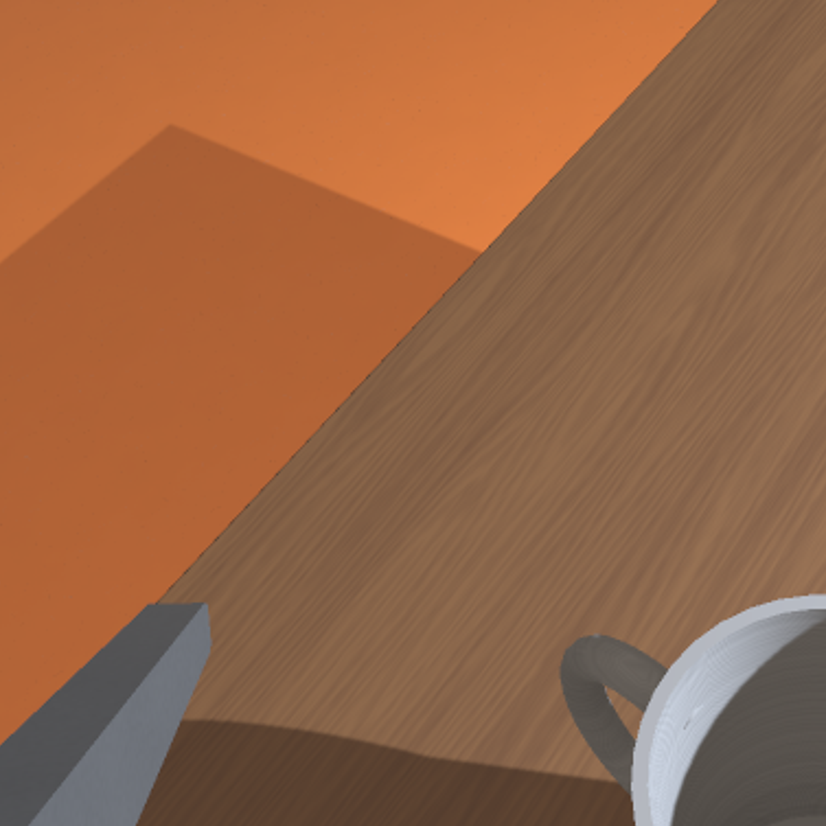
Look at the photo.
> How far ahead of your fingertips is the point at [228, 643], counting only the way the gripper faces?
The along-axis distance from the fingertips to the point at [228, 643] works out to 215 mm.
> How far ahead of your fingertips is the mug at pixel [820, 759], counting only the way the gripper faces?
The along-axis distance from the fingertips to the mug at pixel [820, 759] works out to 124 mm.
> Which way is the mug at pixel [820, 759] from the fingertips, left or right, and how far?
The sideways correction needed to align the end effector with the mug at pixel [820, 759] is 51 mm to the right.
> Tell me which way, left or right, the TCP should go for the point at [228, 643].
Measured against the claw, the point at [228, 643] lies left.
